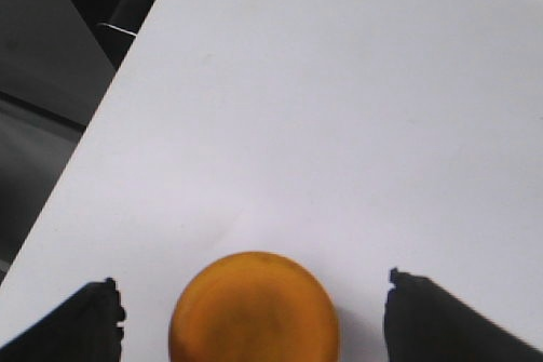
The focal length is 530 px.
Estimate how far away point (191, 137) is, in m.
0.21
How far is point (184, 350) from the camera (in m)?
0.12
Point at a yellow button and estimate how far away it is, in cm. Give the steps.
Position in the image: (254, 333)
Endpoints: (170, 340), (338, 340)
Size in pixels = 338 − 170 = 168 px
Actual size ≈ 3.7 cm
Depth = focal length × actual size ÷ size in pixels = 530 × 3.7 ÷ 168 = 11.7 cm
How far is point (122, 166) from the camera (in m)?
0.21
